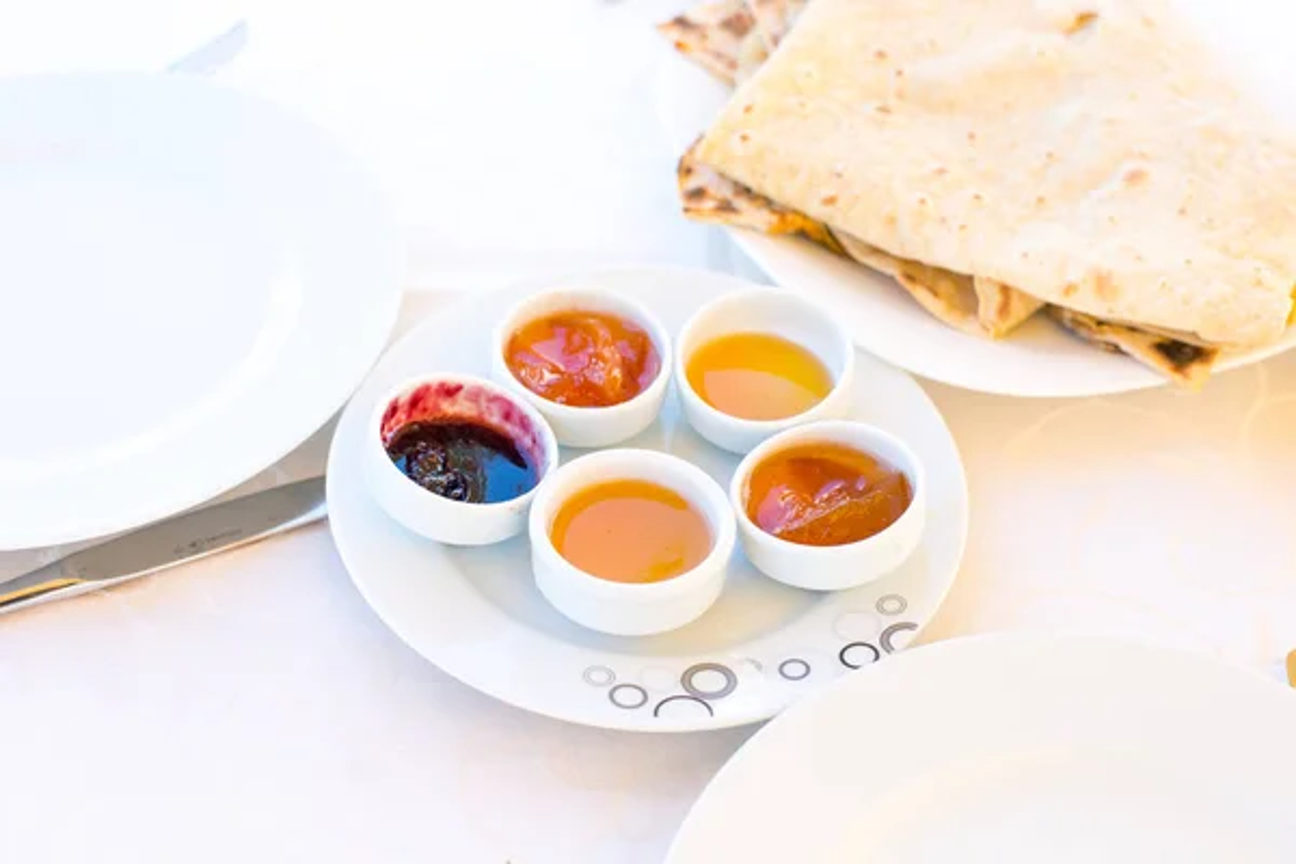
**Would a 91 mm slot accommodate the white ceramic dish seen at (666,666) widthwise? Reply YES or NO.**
NO.

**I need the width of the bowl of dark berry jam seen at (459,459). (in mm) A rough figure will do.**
About 57 mm.

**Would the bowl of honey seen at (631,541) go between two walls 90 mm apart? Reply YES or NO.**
YES.

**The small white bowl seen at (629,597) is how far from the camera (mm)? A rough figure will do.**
About 637 mm.

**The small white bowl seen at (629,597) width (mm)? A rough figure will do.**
About 61 mm.

